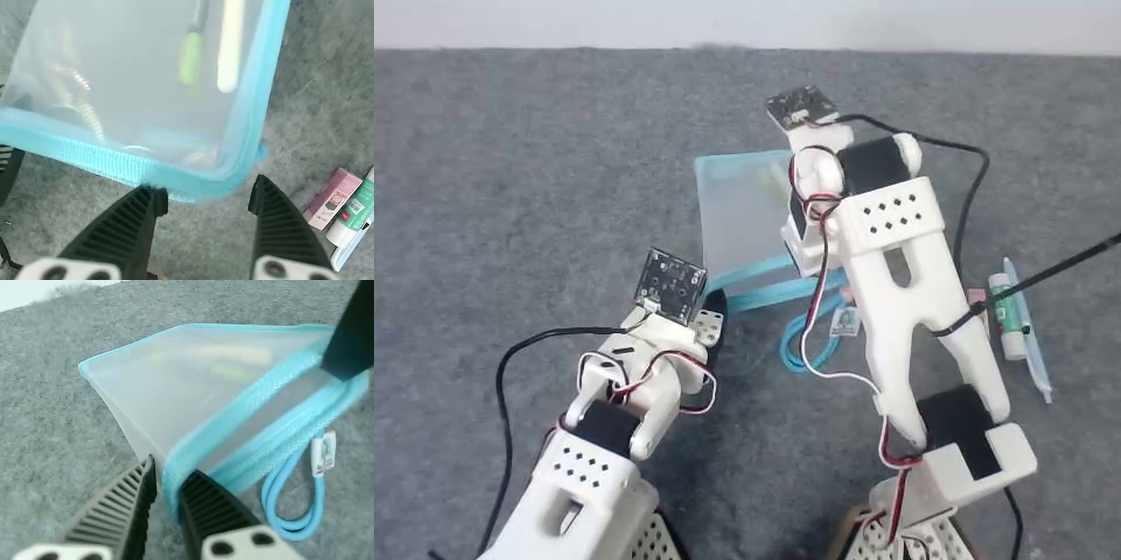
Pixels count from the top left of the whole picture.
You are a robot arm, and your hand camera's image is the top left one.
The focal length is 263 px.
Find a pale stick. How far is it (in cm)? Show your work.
Location: (229, 47)
Endpoints: (219, 45), (240, 47)
Apparent size = √((240 - 219)² + (47 - 45)²) = 21 px
Physical size ≈ 1.6 cm
Depth = focal length · physical size / apparent size = 263 · 1.6 / 21 = 20.0 cm
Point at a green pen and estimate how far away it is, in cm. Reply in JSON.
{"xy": [189, 58], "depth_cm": 20.0}
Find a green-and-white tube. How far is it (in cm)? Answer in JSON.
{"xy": [351, 217], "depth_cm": 24.4}
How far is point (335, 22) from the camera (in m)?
0.210
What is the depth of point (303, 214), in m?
0.260
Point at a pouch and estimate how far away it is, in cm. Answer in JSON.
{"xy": [135, 88], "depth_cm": 20.1}
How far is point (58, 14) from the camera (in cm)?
20.5
